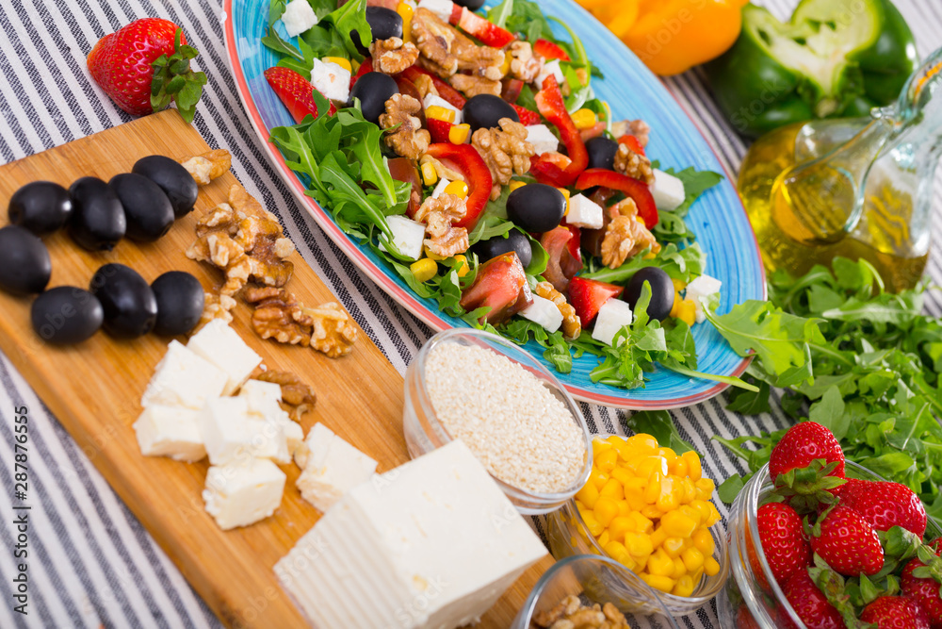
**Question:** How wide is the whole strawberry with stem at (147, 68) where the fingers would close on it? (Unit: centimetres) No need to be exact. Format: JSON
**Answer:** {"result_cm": 4}

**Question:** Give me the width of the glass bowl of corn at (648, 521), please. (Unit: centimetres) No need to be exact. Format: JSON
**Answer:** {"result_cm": 7}

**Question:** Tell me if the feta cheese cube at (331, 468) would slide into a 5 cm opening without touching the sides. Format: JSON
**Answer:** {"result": true}

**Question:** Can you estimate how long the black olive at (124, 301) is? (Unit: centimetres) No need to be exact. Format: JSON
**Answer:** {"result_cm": 3}

